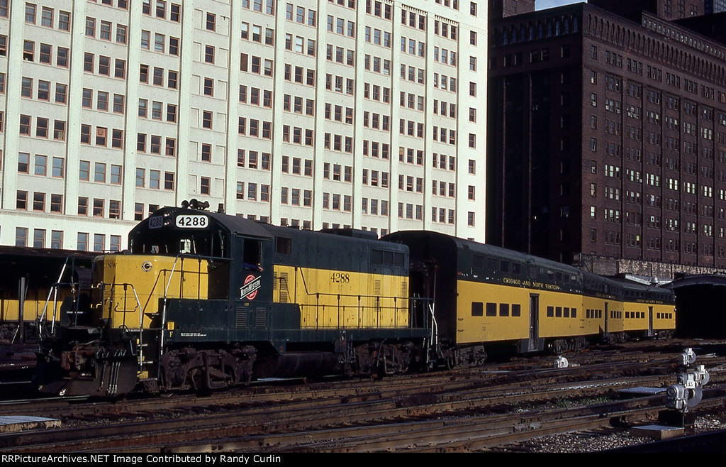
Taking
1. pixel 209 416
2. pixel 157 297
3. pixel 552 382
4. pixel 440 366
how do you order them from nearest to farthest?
1. pixel 209 416
2. pixel 157 297
3. pixel 552 382
4. pixel 440 366

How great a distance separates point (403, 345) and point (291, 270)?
20.7ft

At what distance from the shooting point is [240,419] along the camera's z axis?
53.7ft

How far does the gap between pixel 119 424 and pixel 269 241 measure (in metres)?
7.04

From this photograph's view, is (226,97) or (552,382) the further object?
(226,97)

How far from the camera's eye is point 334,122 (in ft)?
259

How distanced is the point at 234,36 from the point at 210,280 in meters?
54.6

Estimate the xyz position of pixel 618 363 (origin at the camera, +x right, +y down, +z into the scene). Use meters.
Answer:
(10.64, 5.39, 35.47)

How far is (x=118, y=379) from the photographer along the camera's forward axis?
1811 cm

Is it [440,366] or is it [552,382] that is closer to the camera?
[552,382]

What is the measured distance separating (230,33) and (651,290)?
1557 inches

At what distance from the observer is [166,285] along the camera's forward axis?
19.0 meters

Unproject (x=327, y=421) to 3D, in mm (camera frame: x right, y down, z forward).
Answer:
(-684, 3594, 16266)

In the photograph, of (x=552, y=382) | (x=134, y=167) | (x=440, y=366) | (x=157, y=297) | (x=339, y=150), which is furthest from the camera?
(x=339, y=150)

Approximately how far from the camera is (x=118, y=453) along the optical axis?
1221 centimetres

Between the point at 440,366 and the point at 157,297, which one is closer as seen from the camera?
the point at 157,297

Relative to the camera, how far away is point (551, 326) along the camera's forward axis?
38.1 metres

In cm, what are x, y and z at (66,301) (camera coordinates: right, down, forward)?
(-677, 154, 1944)

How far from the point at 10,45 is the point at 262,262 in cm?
4677

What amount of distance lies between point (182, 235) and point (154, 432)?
6528 millimetres

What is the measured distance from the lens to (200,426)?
15.7 meters

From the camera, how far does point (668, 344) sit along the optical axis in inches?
2216

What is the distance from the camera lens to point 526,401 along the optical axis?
2042 cm
